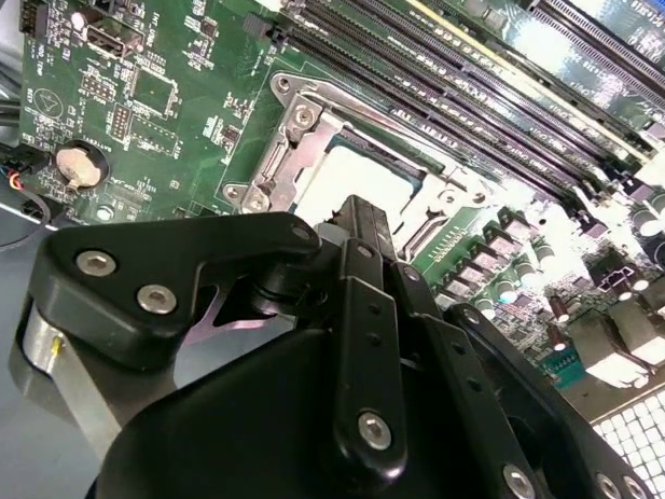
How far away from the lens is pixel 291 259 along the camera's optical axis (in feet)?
0.355

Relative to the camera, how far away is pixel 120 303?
0.069 m

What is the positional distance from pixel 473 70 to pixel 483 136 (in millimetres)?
27

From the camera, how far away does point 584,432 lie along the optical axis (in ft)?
0.311

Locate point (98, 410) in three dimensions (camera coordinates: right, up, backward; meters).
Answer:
(-0.038, -0.026, -0.068)

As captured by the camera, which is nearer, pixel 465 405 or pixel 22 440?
pixel 465 405

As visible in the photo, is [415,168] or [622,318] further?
[622,318]

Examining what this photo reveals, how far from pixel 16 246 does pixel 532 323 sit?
0.855 ft

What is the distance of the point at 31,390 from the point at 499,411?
91 mm

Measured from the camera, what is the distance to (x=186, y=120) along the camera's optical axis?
17.8 cm

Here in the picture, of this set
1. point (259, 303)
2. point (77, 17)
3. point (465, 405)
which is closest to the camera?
point (465, 405)

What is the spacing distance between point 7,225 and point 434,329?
0.210 metres

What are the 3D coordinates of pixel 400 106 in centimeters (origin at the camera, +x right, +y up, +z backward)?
(2.6, 5.5, -16.3)

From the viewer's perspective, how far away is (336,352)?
3.10 inches

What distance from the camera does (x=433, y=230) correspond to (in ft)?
0.635

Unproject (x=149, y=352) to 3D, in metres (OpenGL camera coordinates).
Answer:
(-0.031, -0.017, -0.071)

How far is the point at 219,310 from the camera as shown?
102 millimetres

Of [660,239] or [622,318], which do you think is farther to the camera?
[622,318]

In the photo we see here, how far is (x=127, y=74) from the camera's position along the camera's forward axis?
16.9cm

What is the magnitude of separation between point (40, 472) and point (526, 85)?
0.220m

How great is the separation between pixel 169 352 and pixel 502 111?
144 millimetres

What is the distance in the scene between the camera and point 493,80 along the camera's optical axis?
15.3 cm

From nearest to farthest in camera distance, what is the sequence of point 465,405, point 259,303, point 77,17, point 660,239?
point 465,405 < point 259,303 < point 77,17 < point 660,239
